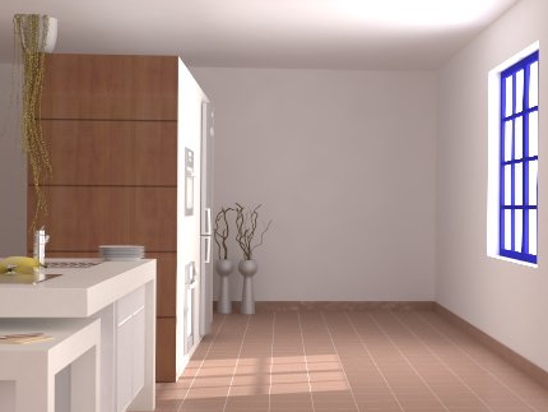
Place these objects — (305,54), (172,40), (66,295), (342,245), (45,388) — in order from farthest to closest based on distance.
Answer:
1. (342,245)
2. (305,54)
3. (172,40)
4. (66,295)
5. (45,388)

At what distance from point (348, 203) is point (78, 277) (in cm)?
732

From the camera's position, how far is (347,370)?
7464 millimetres

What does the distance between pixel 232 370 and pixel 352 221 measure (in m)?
4.45

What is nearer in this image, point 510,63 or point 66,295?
point 66,295

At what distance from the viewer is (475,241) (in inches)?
364

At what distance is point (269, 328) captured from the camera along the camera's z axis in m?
10.0

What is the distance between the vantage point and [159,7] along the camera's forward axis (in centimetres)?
819

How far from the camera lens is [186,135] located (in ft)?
25.1

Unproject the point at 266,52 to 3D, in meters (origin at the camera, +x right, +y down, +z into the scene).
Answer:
(-0.06, -1.42, 10.52)

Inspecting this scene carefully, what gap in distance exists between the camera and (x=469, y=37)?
30.5 feet

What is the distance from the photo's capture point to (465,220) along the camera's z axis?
384 inches

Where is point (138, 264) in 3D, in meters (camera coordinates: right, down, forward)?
(-0.65, 0.28, 5.54)

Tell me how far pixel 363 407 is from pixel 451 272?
4632mm

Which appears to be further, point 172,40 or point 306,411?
point 172,40

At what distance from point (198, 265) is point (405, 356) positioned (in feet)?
5.87

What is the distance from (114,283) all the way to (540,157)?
3.31 m

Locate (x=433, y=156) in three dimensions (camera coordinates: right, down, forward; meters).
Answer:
(1.67, -0.52, 11.71)

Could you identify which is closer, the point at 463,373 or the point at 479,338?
the point at 463,373

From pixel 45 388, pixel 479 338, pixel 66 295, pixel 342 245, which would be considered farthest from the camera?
pixel 342 245

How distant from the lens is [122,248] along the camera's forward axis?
231 inches

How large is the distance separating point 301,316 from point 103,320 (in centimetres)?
618

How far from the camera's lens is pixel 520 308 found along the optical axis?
748 centimetres
